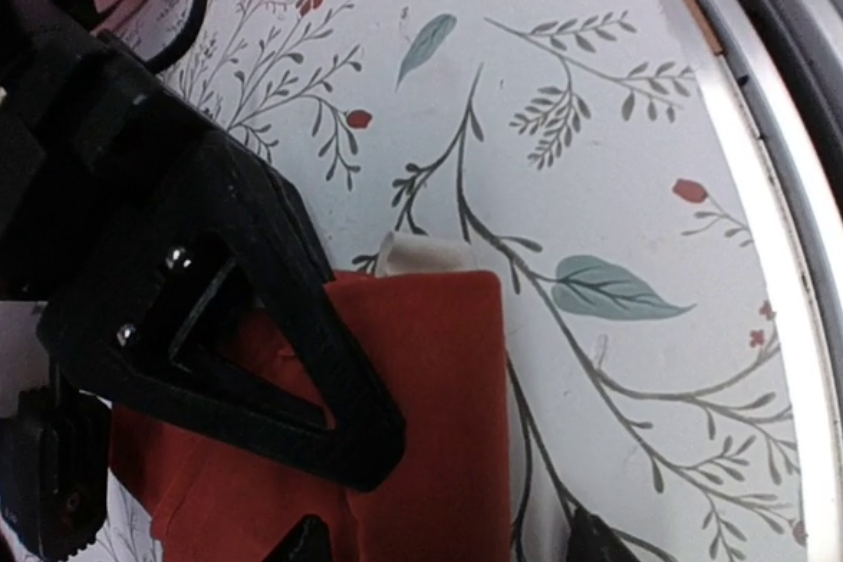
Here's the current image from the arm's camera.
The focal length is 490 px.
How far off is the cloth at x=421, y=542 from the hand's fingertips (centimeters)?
about 0.9 centimeters
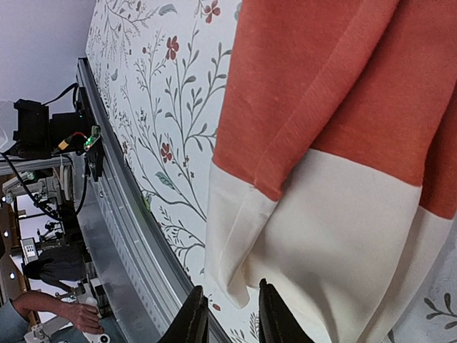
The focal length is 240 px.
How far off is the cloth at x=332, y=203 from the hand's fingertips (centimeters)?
about 5.5 centimeters
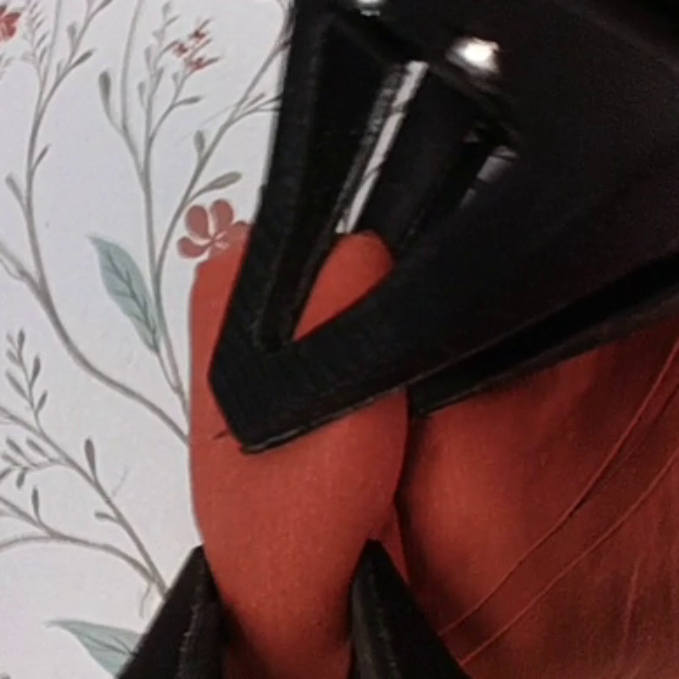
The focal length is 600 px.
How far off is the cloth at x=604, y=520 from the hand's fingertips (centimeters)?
about 6.4 centimeters
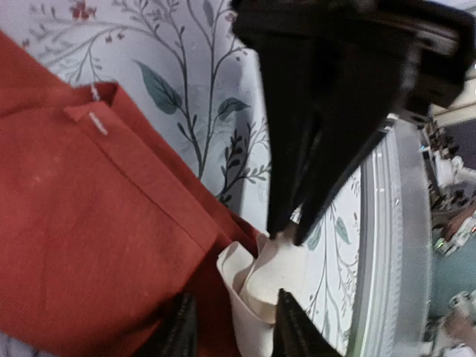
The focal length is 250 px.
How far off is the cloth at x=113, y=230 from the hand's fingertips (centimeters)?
about 5.6 centimeters
